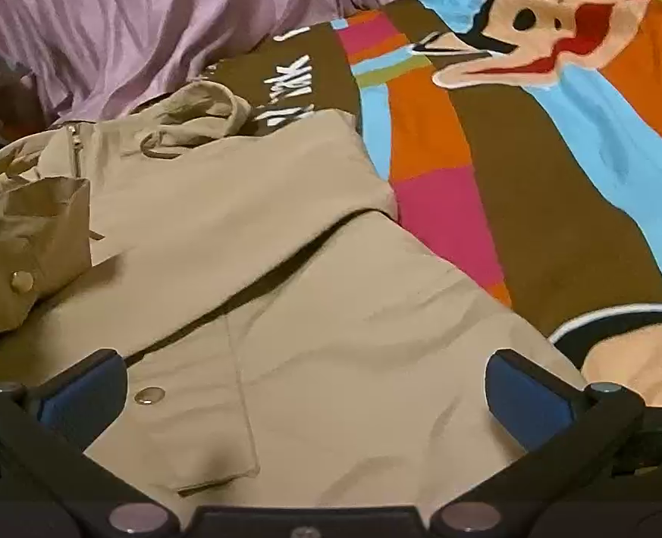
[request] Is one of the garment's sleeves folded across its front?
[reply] Yes, it is.
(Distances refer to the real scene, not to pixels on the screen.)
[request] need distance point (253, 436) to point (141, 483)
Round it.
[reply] Around 5 cm
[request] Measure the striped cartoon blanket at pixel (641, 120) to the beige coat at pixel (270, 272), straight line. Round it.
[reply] Around 27 cm
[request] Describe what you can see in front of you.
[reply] A beige jacket with metal snaps lies on a colorful blanket with a cartoon face, with lilac fabric behind it and the dark gripper's fingers at the bottom of the view.
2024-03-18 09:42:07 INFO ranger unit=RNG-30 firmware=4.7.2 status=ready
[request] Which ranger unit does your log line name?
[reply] RNG-30
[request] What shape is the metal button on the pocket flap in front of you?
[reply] The button is round.
